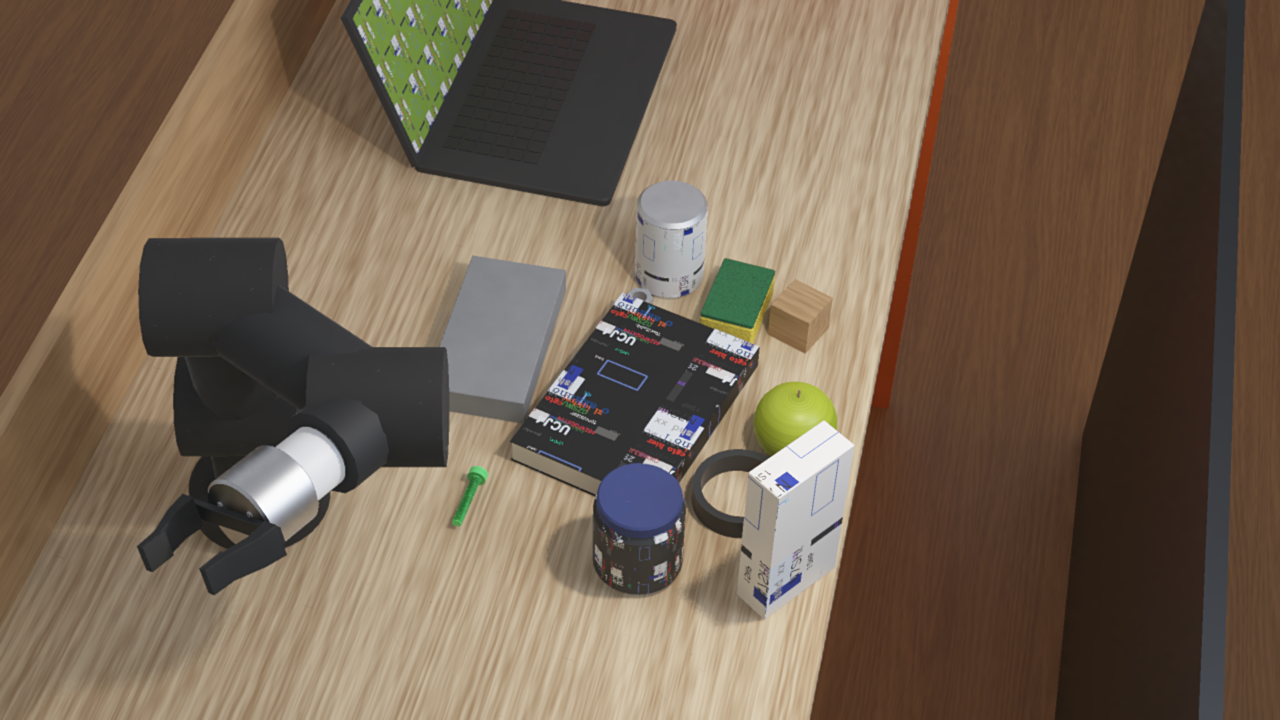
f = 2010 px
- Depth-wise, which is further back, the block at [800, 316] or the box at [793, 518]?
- The block
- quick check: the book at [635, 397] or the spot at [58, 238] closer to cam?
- The book at [635, 397]
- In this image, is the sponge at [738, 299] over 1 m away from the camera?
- Yes
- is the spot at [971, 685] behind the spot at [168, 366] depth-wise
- Yes
